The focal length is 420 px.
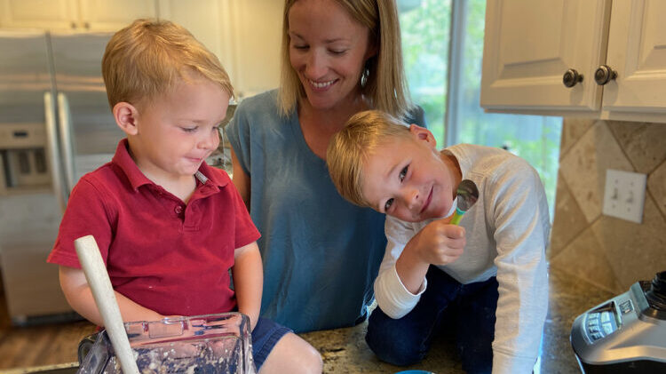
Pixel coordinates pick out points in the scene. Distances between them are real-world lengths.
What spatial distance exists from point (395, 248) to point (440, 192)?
0.17 m

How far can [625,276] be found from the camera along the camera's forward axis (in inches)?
42.5

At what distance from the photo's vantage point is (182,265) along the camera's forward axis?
0.67 meters

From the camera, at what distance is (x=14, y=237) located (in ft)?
6.63

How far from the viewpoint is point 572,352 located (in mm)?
823

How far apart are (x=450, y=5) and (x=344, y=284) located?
6.34 feet

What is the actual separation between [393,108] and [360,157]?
0.29 m

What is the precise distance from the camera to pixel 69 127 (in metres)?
1.86

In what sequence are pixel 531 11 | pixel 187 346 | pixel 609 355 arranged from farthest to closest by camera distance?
pixel 531 11
pixel 609 355
pixel 187 346

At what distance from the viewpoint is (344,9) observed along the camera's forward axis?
838 millimetres

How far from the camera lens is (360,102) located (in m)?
1.02

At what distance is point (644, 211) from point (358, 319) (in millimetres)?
752

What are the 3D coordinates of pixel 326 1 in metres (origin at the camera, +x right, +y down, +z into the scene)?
(-0.01, -0.37, 0.83)

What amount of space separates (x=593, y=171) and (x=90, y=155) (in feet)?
6.54

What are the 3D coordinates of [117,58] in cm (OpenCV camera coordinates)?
(-31, -18, 59)

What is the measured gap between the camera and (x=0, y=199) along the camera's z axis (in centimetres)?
199

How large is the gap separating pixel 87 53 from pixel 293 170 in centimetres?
141

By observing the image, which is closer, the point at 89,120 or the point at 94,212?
the point at 94,212

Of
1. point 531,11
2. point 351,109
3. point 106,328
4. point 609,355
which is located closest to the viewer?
point 106,328

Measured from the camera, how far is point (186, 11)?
1.73 m

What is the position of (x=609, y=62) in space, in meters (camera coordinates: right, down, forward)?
(0.47, -0.21, 0.70)

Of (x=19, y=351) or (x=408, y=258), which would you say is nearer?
(x=408, y=258)
